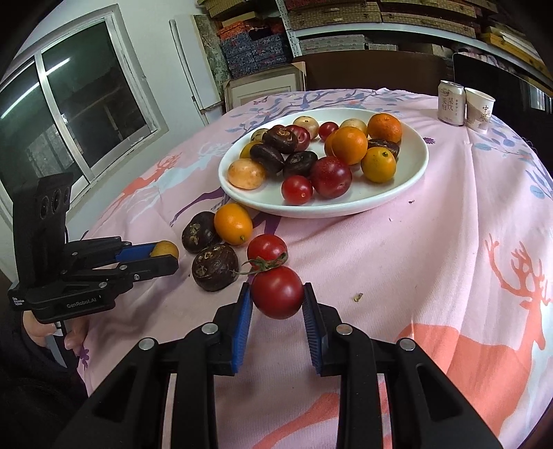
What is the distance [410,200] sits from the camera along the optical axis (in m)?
0.18

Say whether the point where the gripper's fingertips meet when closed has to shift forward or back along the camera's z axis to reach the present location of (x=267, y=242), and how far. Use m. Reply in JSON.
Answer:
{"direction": "forward", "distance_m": 0.024}

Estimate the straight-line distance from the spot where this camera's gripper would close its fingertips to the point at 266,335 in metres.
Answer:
0.03

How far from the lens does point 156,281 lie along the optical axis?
0.625ft

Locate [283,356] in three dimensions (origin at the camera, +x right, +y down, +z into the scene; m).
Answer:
(0.004, 0.074, 0.115)

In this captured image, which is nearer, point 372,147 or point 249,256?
point 249,256

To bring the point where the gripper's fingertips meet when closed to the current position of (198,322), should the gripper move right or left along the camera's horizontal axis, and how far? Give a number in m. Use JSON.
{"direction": "left", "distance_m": 0.063}

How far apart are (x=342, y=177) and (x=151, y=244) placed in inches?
7.46

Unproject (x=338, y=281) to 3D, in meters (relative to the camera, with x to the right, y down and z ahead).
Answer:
(0.044, 0.033, 0.147)

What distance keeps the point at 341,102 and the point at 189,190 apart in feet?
1.39

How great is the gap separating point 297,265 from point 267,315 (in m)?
0.06

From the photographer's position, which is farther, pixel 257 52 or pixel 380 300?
pixel 257 52

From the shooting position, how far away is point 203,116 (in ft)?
4.34

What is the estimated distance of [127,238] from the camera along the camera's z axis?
0.829ft

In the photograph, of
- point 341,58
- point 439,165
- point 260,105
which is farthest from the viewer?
point 341,58

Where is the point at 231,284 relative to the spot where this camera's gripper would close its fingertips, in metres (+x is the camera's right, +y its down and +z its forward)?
(-0.039, 0.003, 0.039)

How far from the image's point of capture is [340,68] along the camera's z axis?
2.900 feet

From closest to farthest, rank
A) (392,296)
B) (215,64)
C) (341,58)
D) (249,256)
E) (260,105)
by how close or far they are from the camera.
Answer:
(392,296), (249,256), (260,105), (341,58), (215,64)

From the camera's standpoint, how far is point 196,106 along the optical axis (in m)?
1.24

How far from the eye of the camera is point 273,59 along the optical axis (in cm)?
108.1

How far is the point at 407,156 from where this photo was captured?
20.1 centimetres

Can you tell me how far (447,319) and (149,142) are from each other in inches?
59.46

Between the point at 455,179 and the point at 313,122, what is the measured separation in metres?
0.21

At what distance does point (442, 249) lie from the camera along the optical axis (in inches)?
5.12

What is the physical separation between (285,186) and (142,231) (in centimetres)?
21.4

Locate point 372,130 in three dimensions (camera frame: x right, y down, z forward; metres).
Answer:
(0.121, -0.133, 0.229)
